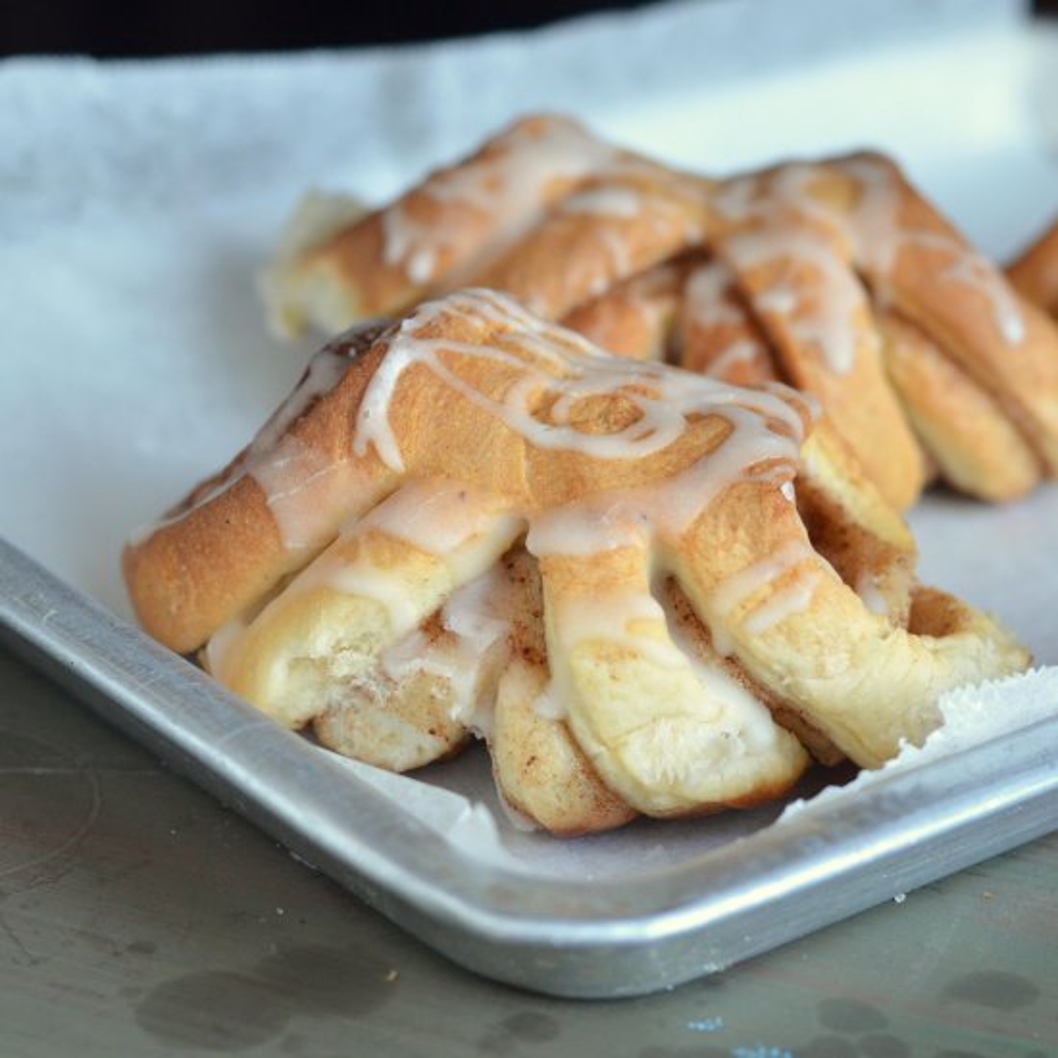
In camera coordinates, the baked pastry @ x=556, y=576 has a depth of 0.459 m.
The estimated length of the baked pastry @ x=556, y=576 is 0.120 m.
